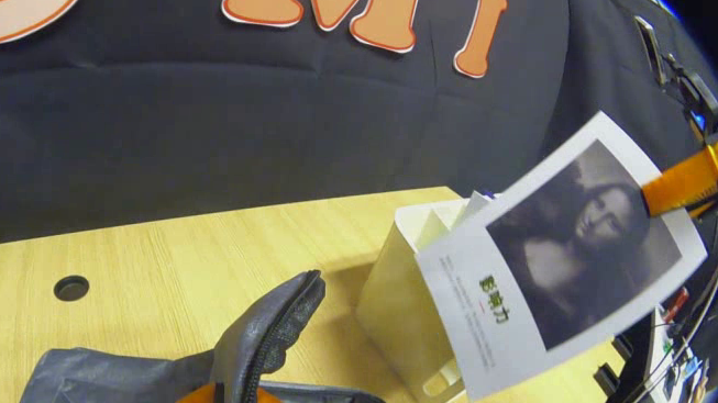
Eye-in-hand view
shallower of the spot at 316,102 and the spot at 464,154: the spot at 316,102
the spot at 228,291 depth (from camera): 487 millimetres
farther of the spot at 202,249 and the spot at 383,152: the spot at 383,152
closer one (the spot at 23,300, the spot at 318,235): the spot at 23,300
